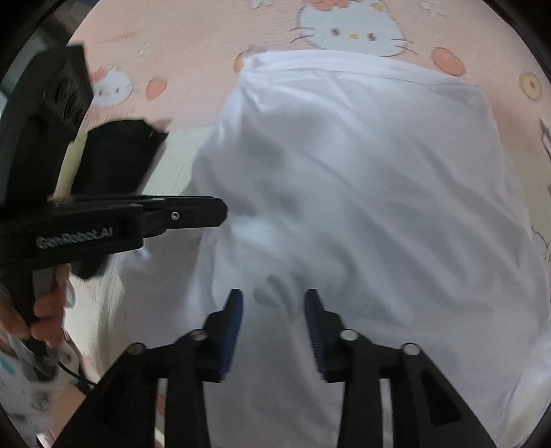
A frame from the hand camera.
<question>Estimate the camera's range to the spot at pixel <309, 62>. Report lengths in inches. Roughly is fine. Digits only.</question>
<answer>9</answer>
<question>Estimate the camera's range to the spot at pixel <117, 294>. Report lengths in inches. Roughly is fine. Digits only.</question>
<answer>8</answer>
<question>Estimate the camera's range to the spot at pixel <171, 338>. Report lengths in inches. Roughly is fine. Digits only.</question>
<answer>6</answer>
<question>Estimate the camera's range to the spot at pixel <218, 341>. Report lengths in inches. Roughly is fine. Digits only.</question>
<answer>3</answer>
